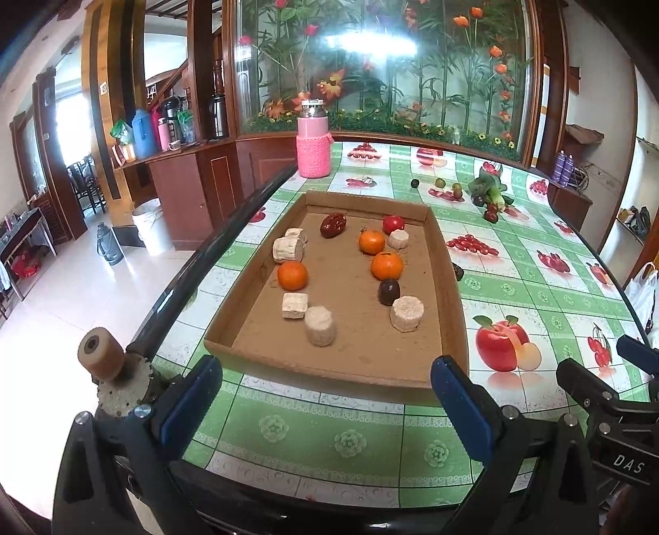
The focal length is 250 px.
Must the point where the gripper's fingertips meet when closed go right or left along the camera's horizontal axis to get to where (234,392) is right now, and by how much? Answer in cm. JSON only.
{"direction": "left", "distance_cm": 7.4}

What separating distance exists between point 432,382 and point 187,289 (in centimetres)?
26.7

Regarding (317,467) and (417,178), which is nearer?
(317,467)

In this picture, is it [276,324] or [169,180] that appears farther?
[169,180]

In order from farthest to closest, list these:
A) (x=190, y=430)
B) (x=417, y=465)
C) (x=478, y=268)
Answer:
(x=478, y=268) → (x=417, y=465) → (x=190, y=430)

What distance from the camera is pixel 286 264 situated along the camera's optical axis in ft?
0.85

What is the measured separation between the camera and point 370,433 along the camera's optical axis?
0.524ft

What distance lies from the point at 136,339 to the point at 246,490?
0.622ft

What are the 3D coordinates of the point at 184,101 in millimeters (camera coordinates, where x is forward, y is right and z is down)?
(1142, -923, -1192)

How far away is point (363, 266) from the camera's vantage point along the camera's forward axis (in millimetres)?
295

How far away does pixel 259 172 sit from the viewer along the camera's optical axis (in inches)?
54.32

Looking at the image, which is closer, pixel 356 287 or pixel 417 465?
pixel 417 465

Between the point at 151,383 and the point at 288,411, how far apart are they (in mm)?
104

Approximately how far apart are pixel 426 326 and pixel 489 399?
0.17 m

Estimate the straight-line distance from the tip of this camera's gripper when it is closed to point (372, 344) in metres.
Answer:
0.10

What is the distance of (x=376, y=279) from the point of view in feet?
0.92

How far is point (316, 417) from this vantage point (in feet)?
0.56

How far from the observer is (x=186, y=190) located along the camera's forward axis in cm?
132.1

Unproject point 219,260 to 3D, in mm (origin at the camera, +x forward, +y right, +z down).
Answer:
(311, -138, -30)

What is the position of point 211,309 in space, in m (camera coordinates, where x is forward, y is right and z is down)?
(0.251, -0.121, 0.028)

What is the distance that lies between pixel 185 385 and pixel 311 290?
19.8cm

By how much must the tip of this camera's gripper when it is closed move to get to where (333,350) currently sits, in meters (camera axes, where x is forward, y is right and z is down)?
(0.083, 0.007, 0.023)

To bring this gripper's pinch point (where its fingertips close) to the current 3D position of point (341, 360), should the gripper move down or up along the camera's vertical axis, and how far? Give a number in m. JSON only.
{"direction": "down", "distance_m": 0.030}

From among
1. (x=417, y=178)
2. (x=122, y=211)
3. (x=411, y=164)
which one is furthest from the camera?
(x=122, y=211)

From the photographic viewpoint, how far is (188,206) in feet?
4.58

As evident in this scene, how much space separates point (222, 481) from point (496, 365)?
0.825 feet

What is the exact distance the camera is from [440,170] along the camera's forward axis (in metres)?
0.60
